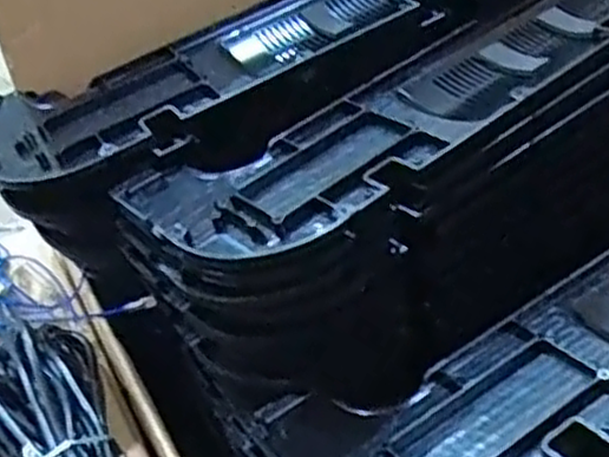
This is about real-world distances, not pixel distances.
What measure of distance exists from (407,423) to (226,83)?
28.0 cm

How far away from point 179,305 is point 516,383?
21.7cm

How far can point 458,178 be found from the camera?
53.0 centimetres

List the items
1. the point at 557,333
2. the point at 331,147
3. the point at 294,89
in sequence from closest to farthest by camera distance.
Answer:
the point at 557,333, the point at 331,147, the point at 294,89

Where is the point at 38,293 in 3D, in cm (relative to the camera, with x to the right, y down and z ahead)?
(-22.4, 5.4, 71.4)

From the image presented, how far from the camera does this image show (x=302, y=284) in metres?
0.501

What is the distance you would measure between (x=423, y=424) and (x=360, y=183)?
14.9 cm

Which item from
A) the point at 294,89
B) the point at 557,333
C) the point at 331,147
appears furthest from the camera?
the point at 294,89

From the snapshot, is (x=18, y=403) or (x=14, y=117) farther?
(x=14, y=117)

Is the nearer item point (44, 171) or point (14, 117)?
point (44, 171)

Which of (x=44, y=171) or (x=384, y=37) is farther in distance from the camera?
(x=384, y=37)

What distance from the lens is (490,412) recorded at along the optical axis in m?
0.480

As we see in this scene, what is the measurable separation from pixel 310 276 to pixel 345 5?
0.292 m

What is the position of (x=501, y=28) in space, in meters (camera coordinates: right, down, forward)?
(0.156, -0.158, 0.658)

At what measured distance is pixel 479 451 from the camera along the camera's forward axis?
458mm

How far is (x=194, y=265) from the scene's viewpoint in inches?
20.29

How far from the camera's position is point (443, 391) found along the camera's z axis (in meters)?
0.508

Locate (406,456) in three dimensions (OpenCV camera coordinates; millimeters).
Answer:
(57, 127, 474)

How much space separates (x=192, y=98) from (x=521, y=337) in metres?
0.282

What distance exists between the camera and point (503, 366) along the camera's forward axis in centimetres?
50.9

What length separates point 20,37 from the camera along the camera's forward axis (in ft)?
2.216

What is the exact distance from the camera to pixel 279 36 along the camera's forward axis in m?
0.674

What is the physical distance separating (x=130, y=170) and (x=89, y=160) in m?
0.029
